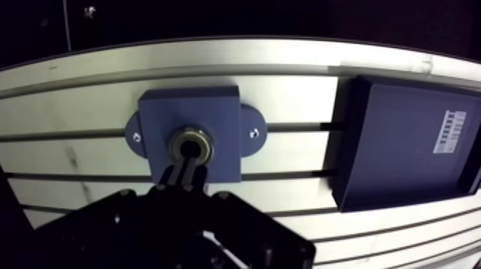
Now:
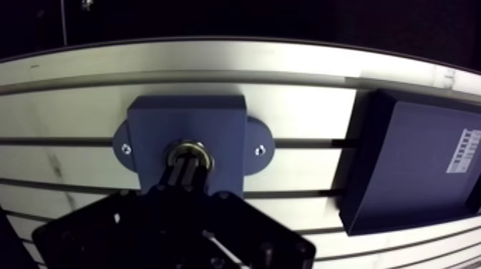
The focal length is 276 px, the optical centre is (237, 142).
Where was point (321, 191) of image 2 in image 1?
[314, 172]
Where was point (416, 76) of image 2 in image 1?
[394, 62]
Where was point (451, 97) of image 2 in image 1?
[432, 81]
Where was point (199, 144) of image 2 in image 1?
[200, 131]
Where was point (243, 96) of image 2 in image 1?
[236, 86]
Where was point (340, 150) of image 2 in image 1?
[328, 133]
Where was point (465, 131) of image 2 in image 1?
[448, 112]
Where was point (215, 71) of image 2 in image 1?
[212, 66]
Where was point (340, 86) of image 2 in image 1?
[323, 75]
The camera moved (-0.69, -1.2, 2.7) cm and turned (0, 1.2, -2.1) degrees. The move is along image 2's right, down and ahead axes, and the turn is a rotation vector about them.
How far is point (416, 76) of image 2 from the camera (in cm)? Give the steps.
In image 1: (394, 62)
Lens distortion: too large to triangulate
Depth ≈ 17.8 cm
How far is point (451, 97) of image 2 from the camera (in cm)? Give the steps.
In image 1: (432, 81)
Lens distortion: too large to triangulate
Depth ≈ 18.8 cm
